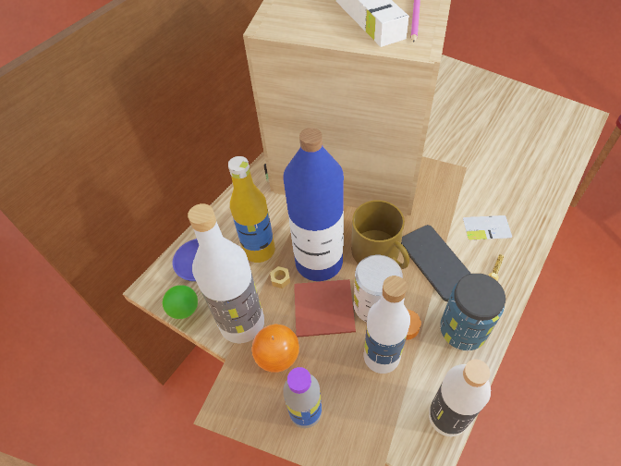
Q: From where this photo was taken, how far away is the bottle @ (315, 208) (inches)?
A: 28 inches
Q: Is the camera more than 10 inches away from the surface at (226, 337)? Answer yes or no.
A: yes
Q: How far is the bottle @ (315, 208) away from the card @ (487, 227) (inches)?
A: 16 inches
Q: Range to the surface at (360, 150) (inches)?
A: 33 inches
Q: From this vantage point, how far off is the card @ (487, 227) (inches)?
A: 37 inches
